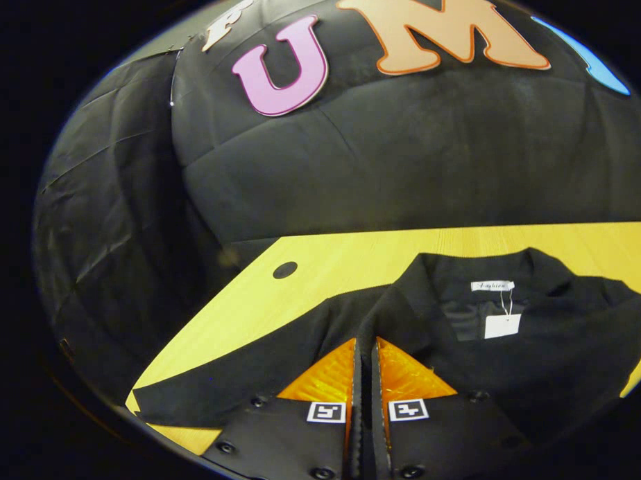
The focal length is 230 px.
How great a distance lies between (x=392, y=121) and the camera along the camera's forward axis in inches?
14.39

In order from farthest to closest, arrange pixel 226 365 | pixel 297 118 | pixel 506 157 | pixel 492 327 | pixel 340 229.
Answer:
1. pixel 340 229
2. pixel 297 118
3. pixel 506 157
4. pixel 226 365
5. pixel 492 327

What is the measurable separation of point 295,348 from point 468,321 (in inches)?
7.35

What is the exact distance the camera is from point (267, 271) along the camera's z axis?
1.450 feet

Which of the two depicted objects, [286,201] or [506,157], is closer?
[506,157]

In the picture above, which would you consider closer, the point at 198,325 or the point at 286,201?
the point at 198,325

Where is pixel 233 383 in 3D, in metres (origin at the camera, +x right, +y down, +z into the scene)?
(-0.108, 0.176, 0.195)

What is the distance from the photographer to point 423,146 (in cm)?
36.5

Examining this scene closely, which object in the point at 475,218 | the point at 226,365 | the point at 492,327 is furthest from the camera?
the point at 475,218

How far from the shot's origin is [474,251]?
290 millimetres

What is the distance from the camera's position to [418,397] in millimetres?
64

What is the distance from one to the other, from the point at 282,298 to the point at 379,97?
44.2cm

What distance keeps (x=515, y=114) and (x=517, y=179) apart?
146 millimetres

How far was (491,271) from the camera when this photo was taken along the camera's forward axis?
0.215 meters

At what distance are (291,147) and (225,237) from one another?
423 mm

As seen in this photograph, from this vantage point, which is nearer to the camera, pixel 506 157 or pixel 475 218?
pixel 506 157

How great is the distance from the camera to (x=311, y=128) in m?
0.463

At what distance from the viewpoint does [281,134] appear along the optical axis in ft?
1.686

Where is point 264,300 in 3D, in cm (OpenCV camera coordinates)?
(-9.3, 10.8, 35.4)

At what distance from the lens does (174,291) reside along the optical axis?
2.168 ft

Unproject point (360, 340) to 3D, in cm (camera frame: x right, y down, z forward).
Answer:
(2.2, 6.8, 12.4)

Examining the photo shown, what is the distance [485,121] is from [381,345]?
0.427 meters

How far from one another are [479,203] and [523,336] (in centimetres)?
32.3
